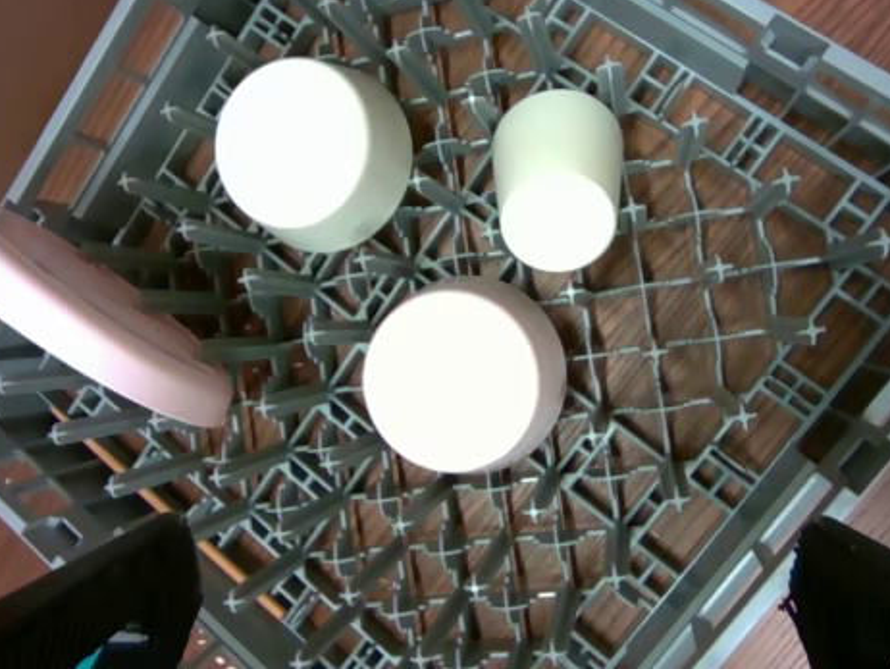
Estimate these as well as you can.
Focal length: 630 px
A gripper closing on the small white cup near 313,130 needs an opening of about 11.1 centimetres.
